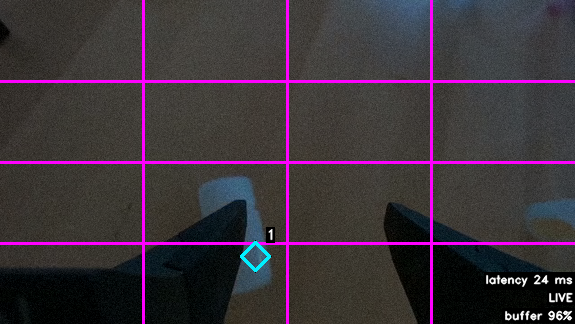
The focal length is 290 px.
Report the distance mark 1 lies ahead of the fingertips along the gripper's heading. 1.7 inches
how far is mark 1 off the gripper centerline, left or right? 1.2 inches left
